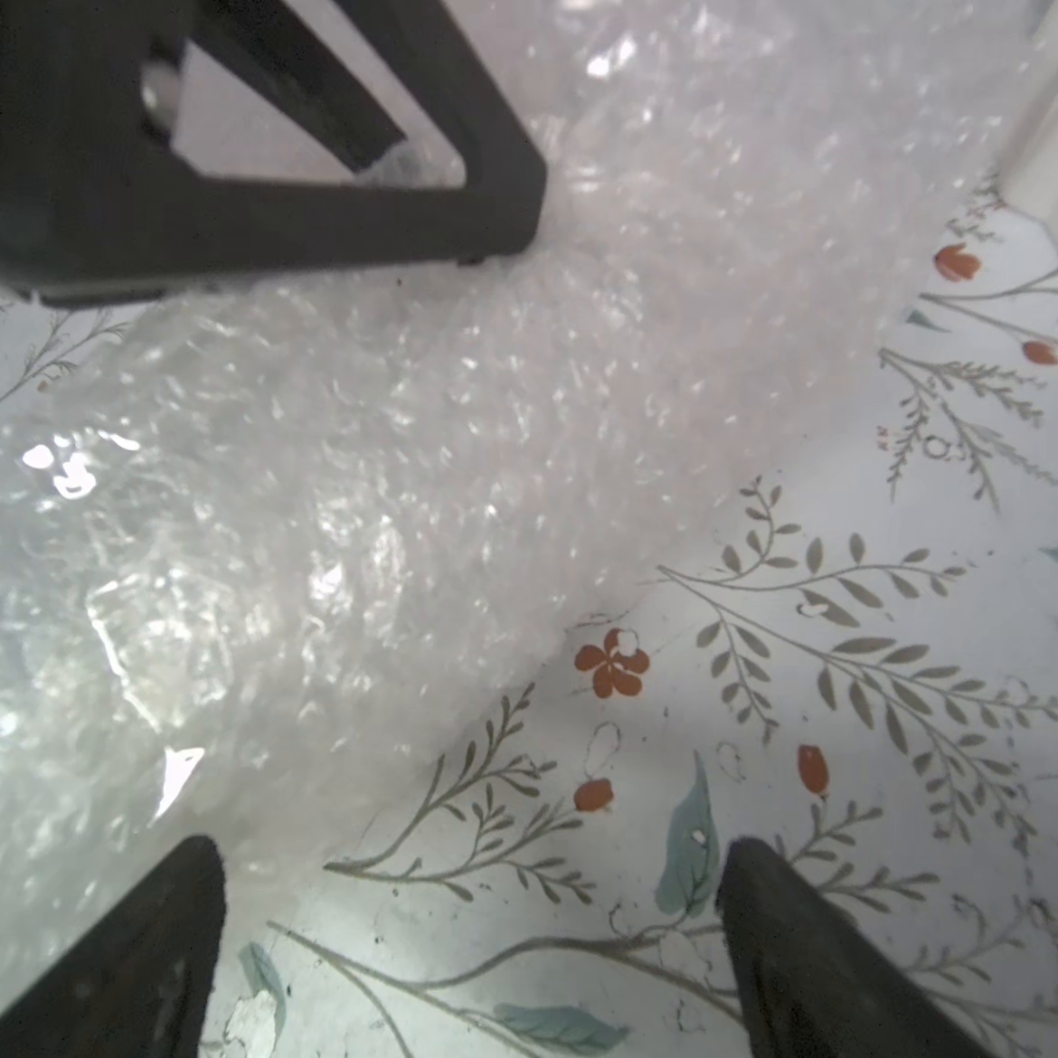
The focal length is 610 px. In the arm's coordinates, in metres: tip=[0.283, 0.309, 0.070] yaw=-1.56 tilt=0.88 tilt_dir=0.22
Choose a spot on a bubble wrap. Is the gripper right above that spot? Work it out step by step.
Bubble wrap: pixel (206, 608)
Spot straight below the gripper: (532, 851)
Offset right in the image ≈ -0.037 m
Offset up in the image ≈ 0.035 m
Image right, in the arm's axes = (cos(yaw), sin(yaw)) = (cos(-1.56), sin(-1.56)) = (0.011, -1.000)
Image up, in the arm's axes = (-sin(yaw), cos(yaw)) = (1.000, 0.011)
Move = offset right × image right + offset up × image up = -0.037 × (0.011, -1.000) + 0.035 × (1.000, 0.011) = (0.035, 0.037) m
New position = tip + move = (0.283, 0.309) + (0.035, 0.037) = (0.318, 0.346) m
Length of the move = √(0.035² + 0.037²) = 0.051 m
Lined up (within 0.02 m)? 0.051 ≥ 0.02, so no
